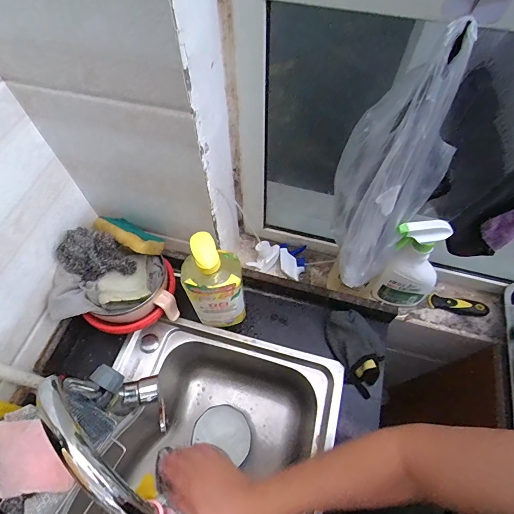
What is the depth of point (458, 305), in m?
0.659
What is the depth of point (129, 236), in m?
0.586
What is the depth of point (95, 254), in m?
0.556
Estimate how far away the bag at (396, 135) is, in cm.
45.7
